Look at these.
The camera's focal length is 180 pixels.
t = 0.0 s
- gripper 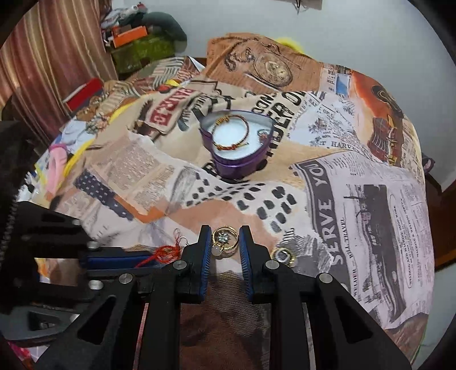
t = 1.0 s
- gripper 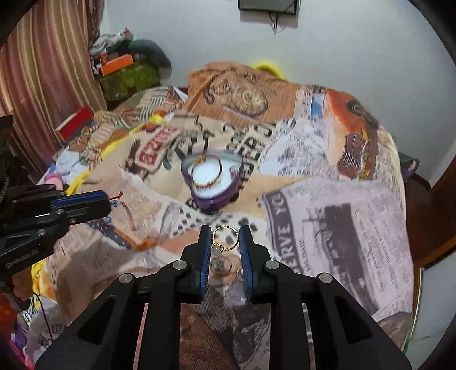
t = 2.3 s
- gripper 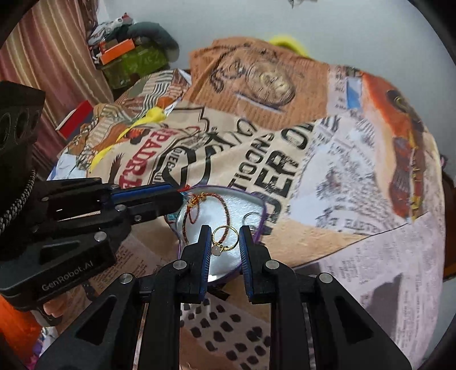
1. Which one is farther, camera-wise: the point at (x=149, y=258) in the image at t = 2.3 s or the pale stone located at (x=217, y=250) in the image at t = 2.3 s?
point at (x=149, y=258) in the image at t = 2.3 s
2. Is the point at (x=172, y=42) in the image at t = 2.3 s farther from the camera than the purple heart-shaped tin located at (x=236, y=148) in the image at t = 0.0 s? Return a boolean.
true
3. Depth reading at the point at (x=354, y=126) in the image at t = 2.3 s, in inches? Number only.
8.8
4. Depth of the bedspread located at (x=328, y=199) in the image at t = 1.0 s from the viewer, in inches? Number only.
8.6
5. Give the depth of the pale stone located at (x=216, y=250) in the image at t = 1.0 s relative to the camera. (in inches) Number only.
7.0
